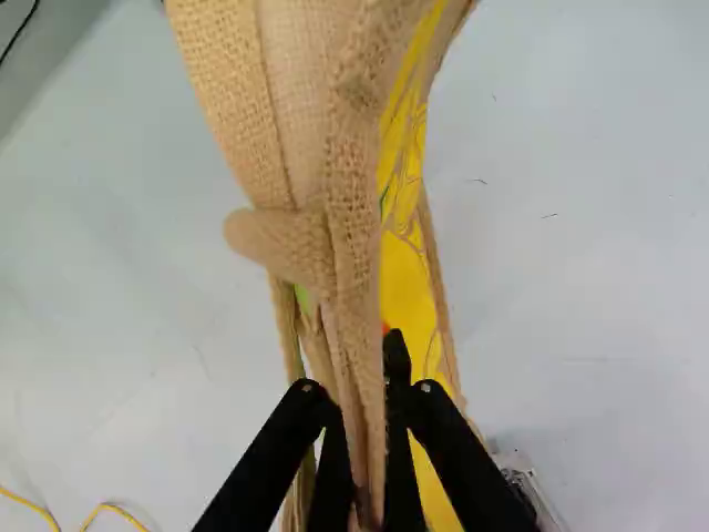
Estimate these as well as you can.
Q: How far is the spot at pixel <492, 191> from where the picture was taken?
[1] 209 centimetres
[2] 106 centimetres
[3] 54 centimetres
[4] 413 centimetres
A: [3] 54 centimetres
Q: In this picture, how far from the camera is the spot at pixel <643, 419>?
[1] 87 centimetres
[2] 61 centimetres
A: [2] 61 centimetres
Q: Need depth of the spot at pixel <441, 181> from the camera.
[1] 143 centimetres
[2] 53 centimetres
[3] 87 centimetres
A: [2] 53 centimetres
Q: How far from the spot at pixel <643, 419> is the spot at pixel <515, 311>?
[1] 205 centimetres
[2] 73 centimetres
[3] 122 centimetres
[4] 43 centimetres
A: [4] 43 centimetres
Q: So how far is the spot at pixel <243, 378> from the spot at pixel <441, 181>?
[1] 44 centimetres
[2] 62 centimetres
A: [2] 62 centimetres
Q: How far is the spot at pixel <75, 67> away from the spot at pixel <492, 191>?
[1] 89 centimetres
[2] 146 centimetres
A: [1] 89 centimetres
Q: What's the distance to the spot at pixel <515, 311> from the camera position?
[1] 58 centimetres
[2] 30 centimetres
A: [1] 58 centimetres
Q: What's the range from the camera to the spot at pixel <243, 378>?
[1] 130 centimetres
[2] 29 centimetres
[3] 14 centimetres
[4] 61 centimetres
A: [4] 61 centimetres
